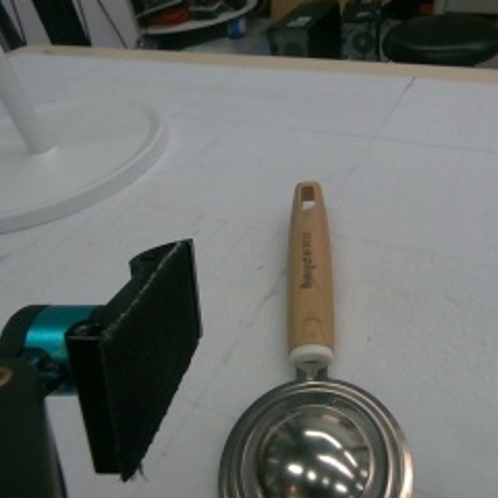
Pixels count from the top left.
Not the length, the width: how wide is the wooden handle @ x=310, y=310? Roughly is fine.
0.02 m

